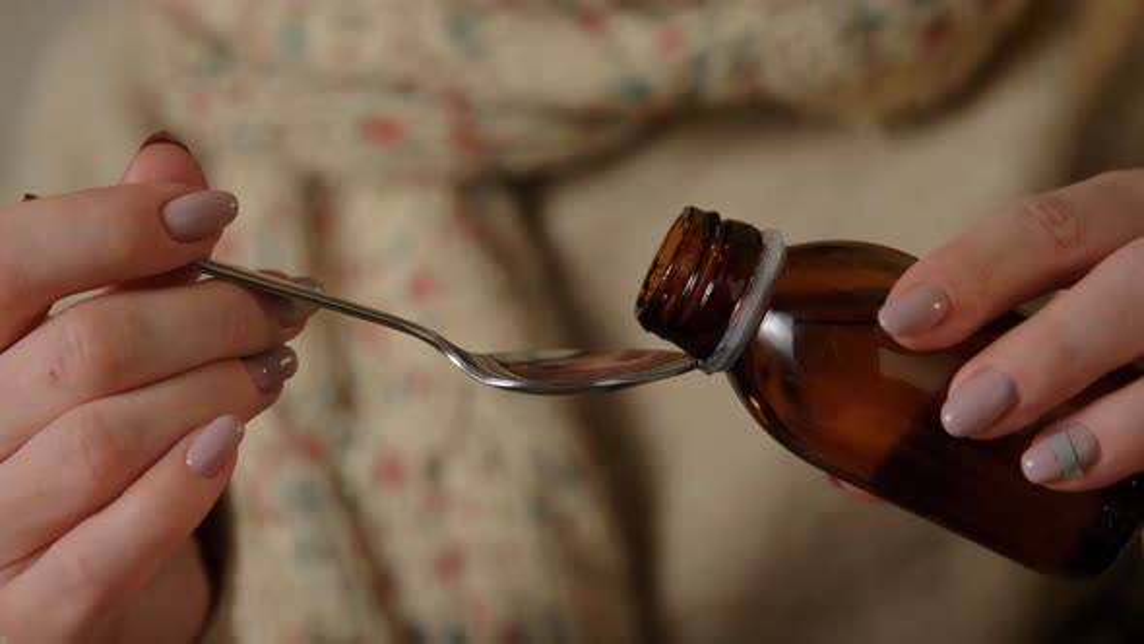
depth to the spoon handle	33.9 cm
true distance the bottle neck near (x=710, y=286) to the metal spoon near (x=489, y=365)	4.9 cm
estimated depth of the metal spoon	35.4 cm
lens-to-point at (x=194, y=431) distance	34.8 cm
the bottle neck z distance from camera	33.8 cm
3D distance between the point at (x=194, y=431) and the spoon handle near (x=313, y=297)	3.7 cm
